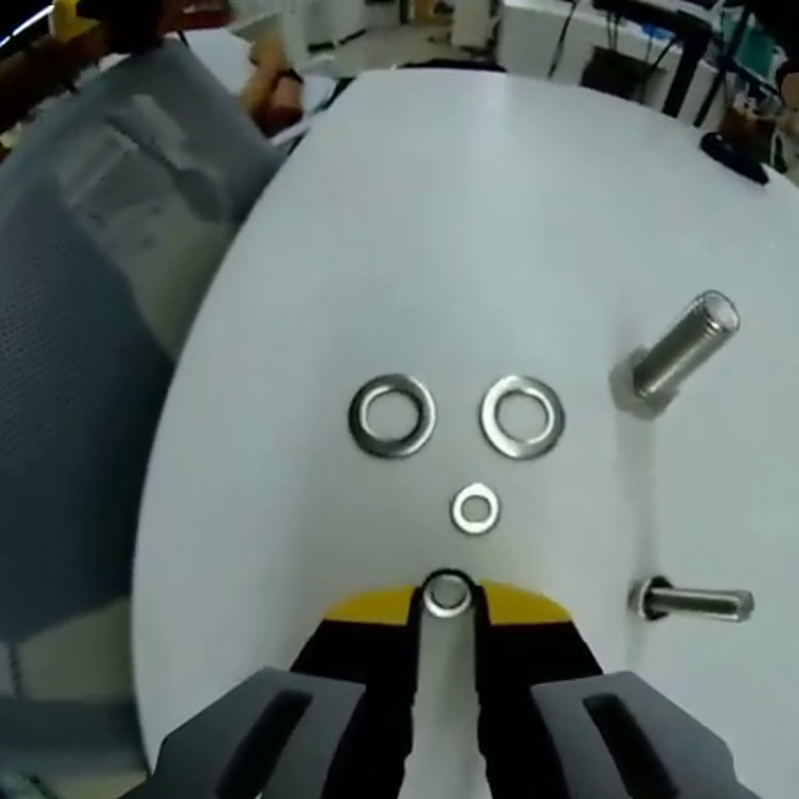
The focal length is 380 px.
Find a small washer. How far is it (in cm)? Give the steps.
Pixel: (474, 508)
Edges: (475, 483), (475, 534)
Span in the image = 534 - 483 = 51 px
Physical span ≈ 2.0 cm
Distance from the camera = focal length * physical span / span in the image = 380 * 2.0 / 51 = 14.9 cm
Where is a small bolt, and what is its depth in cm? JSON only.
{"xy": [692, 603], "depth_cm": 9.3}
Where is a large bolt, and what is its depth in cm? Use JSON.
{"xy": [674, 354], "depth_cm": 11.7}
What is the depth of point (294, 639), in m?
0.121
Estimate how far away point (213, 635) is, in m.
0.119
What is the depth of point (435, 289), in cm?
17.4
